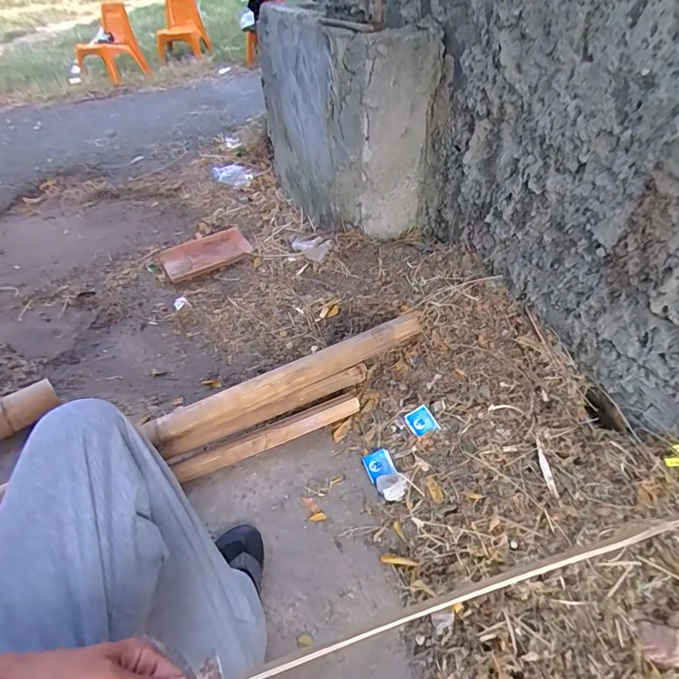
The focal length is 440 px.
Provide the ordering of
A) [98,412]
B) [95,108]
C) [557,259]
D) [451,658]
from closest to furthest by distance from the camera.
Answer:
[98,412] < [451,658] < [557,259] < [95,108]

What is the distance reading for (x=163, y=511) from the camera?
55.2 centimetres

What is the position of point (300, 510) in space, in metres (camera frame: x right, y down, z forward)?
(-0.078, 0.342, 0.875)

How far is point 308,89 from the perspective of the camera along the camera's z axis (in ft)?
4.11

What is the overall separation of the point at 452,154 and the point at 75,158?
1779 millimetres

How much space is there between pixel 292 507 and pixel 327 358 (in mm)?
318

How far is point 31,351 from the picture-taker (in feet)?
3.95

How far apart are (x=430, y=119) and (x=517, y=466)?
903 mm

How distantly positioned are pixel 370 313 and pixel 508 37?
684 millimetres

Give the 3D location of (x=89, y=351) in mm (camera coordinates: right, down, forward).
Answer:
(-695, 33, 1214)

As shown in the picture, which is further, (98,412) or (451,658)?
(451,658)

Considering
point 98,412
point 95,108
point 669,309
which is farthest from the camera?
point 95,108

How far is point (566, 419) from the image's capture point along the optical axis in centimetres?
94.5

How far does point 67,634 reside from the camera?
0.39 meters

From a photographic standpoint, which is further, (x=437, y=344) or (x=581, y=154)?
(x=437, y=344)

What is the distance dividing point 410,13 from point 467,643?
1385 mm

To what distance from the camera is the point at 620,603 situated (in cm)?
71.6

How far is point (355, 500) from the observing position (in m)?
0.89

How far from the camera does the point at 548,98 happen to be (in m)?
0.89

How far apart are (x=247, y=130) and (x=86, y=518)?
189.1cm

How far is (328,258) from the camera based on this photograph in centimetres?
133.6

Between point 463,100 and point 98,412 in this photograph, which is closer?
point 98,412

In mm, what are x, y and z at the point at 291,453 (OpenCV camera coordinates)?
(-107, 254, 971)
